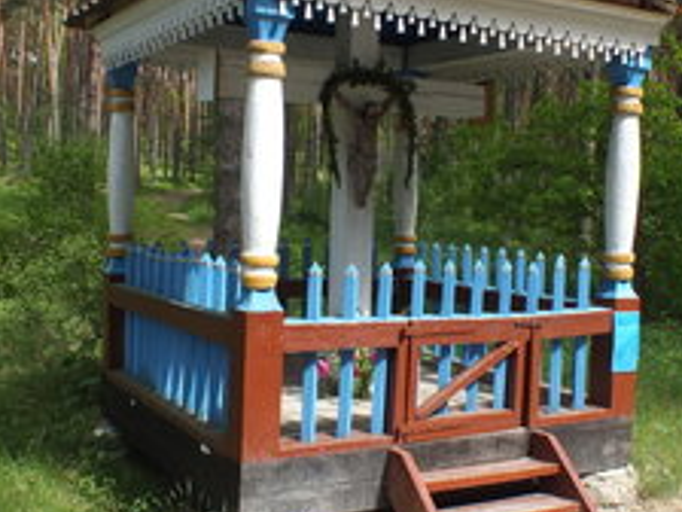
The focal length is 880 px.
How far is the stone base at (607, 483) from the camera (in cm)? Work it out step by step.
Endpoints: (587, 492), (639, 478)
True span ≈ 32.9 cm
Apparent span = sqrt((639 - 587)^2 + (492 - 478)^2) = 54 px
Depth = focal length * true span / apparent span = 880 * 32.9 / 54 = 536.1 cm
